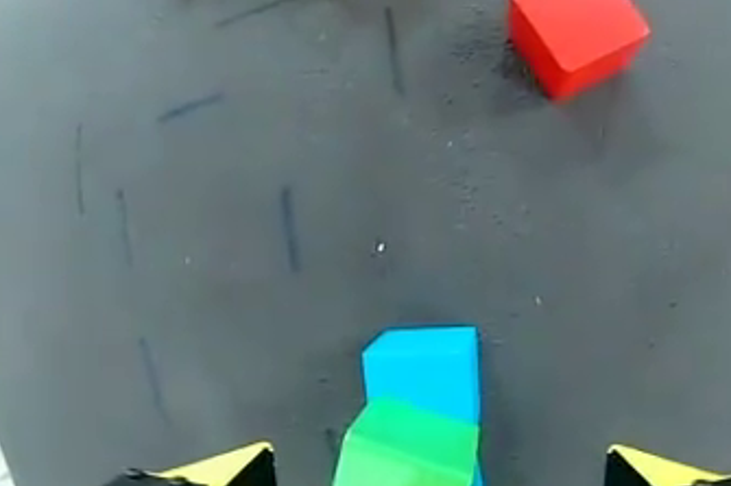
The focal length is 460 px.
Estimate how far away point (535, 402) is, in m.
0.149
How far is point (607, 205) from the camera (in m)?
0.139
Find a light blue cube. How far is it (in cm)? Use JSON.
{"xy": [420, 367], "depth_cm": 12.3}
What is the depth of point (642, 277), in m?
0.140
